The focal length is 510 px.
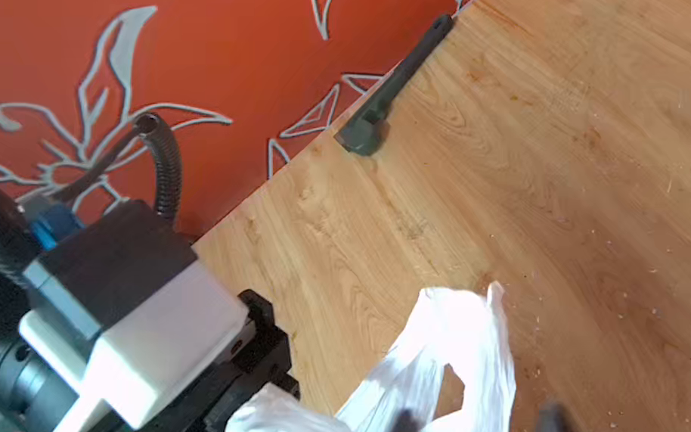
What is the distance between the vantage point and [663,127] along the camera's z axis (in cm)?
45.0

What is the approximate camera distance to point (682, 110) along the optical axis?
44.4 centimetres

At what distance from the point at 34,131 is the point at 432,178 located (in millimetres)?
445

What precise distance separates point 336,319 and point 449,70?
321 millimetres

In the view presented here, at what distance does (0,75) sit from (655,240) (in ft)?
2.22

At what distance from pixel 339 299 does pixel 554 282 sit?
0.799ft

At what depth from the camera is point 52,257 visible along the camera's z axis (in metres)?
0.15

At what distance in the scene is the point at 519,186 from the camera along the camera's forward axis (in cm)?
52.3

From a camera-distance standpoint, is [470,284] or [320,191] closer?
[470,284]

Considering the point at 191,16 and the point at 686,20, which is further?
the point at 191,16

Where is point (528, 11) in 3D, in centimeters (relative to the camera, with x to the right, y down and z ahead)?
(24.0, -25.2, 61.6)

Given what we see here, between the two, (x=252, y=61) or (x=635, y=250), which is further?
(x=252, y=61)

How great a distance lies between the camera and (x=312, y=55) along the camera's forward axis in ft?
2.36

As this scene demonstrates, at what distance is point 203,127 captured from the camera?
0.73 meters

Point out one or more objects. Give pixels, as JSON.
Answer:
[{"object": "handles", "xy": [453, 370]}]

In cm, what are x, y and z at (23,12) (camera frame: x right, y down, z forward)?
(-30.8, -19.4, 58.8)

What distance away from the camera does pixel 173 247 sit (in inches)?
6.36

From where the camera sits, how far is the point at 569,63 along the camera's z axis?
0.55m
